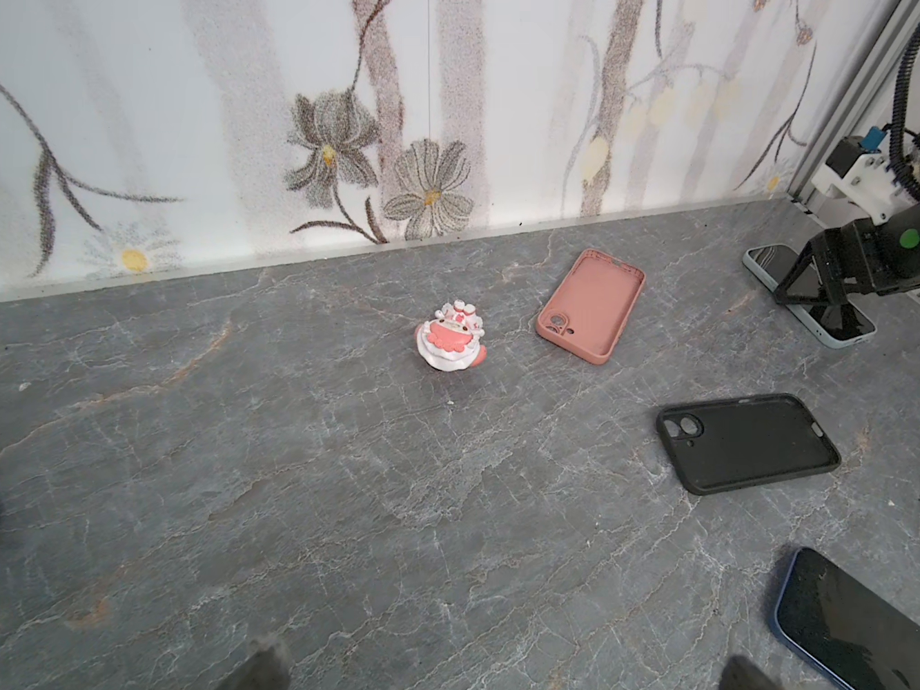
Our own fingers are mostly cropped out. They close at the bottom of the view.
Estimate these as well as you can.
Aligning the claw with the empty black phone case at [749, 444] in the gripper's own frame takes 8.3 inches right and 4.4 inches down.
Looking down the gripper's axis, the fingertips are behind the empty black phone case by 10.7 inches.
